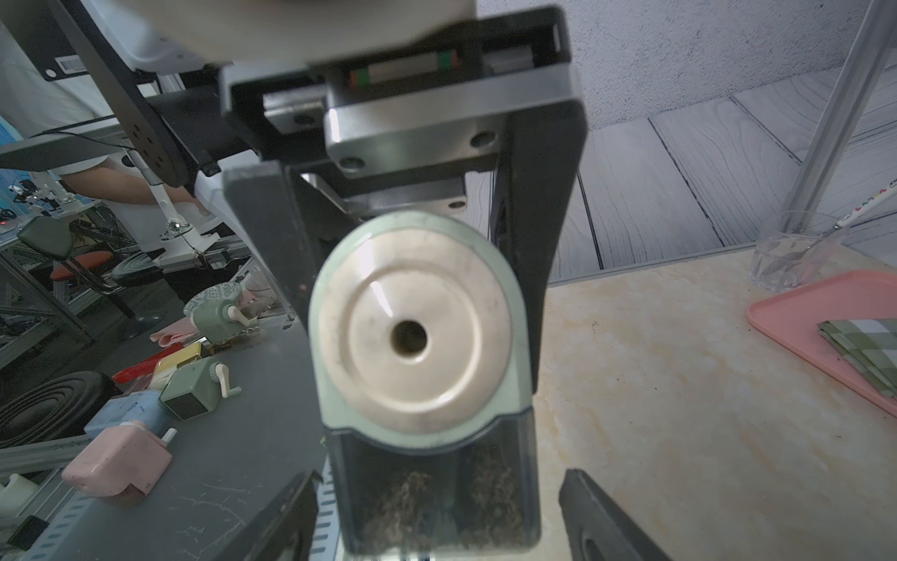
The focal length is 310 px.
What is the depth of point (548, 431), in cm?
36.9
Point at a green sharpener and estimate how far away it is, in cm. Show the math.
Location: (197, 386)
Edge pixels: (182, 366), (210, 411)
Size in the image = √((210 - 182)² + (411 - 366)²) = 53 px
True size ≈ 8.2 cm
Depth = focal length × true size / size in the image = 310 × 8.2 / 53 = 48.0 cm
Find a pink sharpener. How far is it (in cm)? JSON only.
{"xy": [117, 468], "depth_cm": 38.1}
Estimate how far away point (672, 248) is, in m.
0.603
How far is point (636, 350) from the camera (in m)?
0.429
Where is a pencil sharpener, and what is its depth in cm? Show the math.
Location: (418, 312)
Edge pixels: (318, 390), (530, 376)
Size in the image = √((530 - 318)² + (390 - 376)²) = 212 px
True size ≈ 5.5 cm
Depth = focal length × true size / size in the image = 310 × 5.5 / 212 = 8.0 cm
